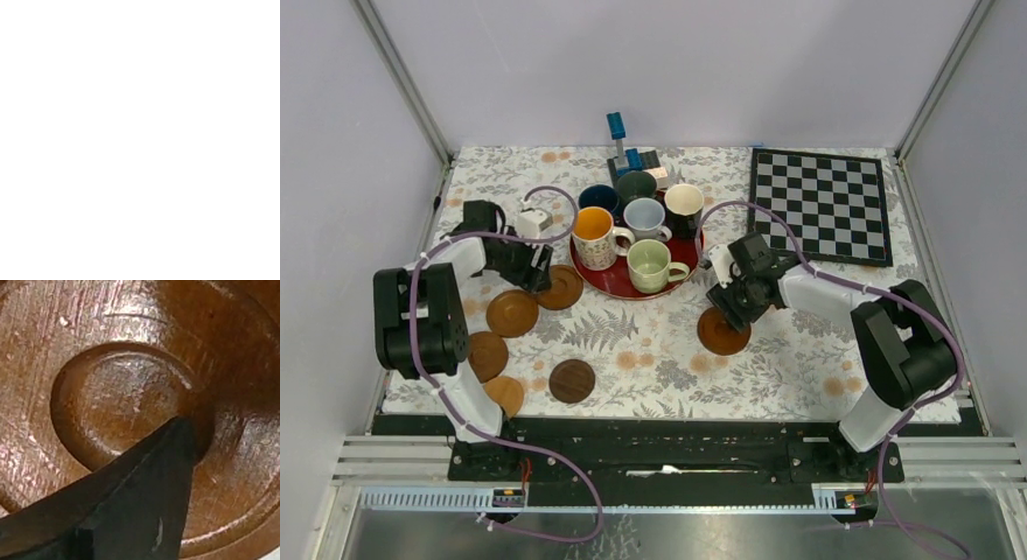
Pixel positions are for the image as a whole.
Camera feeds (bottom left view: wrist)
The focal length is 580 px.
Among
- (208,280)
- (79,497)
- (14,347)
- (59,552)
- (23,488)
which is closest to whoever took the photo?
(59,552)

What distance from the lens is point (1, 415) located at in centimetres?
15.7

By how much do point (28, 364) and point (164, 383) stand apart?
1.28 inches

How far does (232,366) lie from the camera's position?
0.134 meters

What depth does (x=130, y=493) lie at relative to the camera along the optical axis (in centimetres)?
9.9

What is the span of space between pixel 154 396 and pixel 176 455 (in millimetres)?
20

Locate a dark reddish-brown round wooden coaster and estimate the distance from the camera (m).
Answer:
(119,327), 0.137 m

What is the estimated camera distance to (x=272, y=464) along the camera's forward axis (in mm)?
144

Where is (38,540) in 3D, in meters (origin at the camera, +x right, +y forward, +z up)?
(-0.012, 0.079, -0.015)

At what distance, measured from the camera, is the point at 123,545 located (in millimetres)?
94

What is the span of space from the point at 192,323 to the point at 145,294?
0.040ft

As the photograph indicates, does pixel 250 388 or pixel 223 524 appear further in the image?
pixel 223 524

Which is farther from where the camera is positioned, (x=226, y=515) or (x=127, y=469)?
(x=226, y=515)

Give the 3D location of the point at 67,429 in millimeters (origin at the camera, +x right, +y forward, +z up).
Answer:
(-17, 156, -2)

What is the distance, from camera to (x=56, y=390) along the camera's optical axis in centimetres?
15.1

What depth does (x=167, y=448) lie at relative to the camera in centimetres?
12.5

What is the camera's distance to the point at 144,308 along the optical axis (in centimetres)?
13.3
